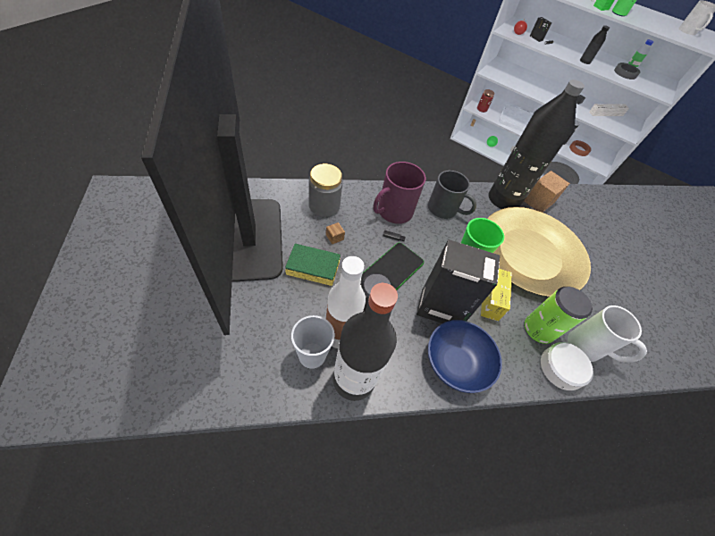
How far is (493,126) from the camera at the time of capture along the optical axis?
7.998 feet

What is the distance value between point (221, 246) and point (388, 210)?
423mm

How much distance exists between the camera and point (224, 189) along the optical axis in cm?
58.4

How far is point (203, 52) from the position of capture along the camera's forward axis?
48.2 cm

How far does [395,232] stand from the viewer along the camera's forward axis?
844 mm

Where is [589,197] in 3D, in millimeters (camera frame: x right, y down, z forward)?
(641, -194, 997)

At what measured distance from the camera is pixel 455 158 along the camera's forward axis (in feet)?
7.406

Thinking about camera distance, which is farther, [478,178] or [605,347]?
[478,178]

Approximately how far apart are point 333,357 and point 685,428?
5.426ft

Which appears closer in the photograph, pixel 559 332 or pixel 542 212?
pixel 559 332

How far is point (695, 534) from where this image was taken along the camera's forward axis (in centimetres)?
124.5

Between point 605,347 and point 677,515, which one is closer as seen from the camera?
point 605,347

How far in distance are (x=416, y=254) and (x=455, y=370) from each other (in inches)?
10.41

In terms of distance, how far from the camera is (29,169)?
1.810 metres

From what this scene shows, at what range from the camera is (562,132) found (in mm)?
739

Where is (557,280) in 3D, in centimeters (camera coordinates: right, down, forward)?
(44.8, 2.9, 80.9)

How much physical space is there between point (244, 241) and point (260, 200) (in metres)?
0.136
